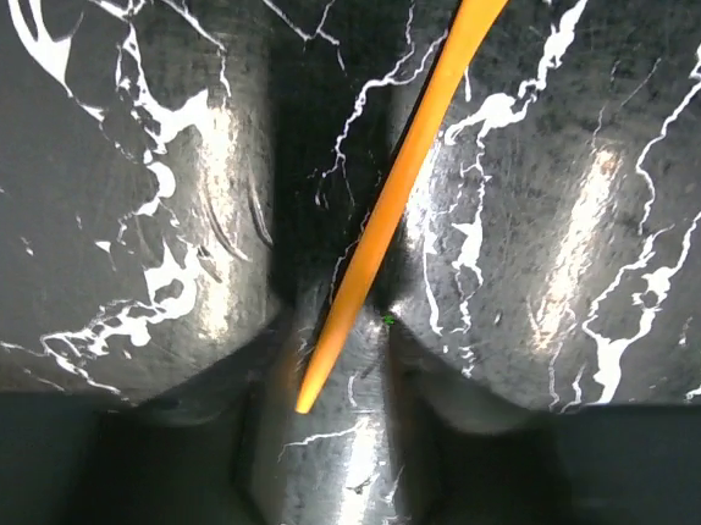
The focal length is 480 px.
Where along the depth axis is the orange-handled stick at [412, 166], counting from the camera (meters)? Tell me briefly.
Somewhere near 0.130 m.
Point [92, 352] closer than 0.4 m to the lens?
yes
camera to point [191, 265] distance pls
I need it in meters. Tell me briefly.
It's 0.144 m away.
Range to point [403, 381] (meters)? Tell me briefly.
Roughly 0.122 m.
